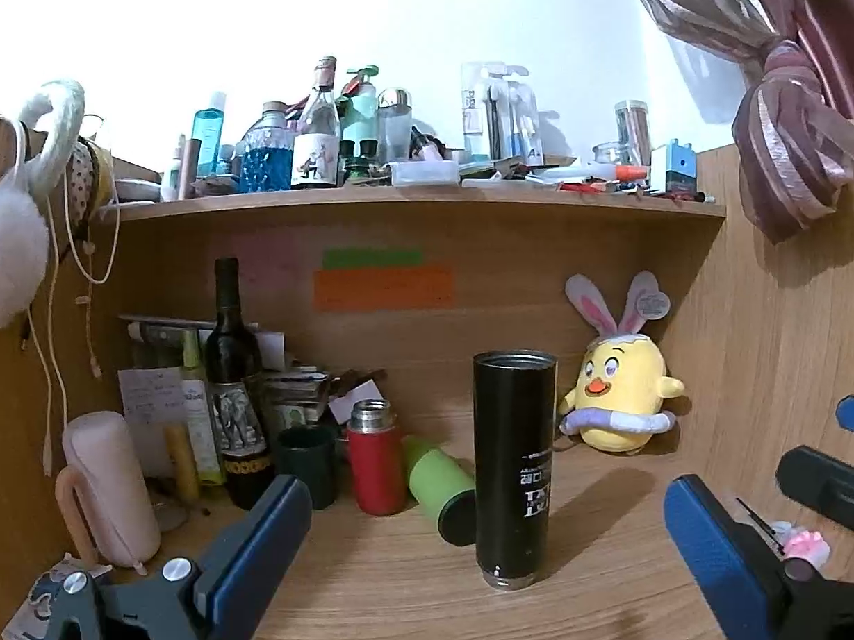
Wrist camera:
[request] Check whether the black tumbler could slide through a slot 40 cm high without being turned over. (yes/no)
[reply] Yes
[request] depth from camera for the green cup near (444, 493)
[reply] Maybe 41.4 cm.
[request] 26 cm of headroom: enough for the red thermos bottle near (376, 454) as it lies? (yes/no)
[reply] Yes
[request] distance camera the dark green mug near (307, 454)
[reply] The dark green mug near (307, 454) sits about 43.5 cm away.
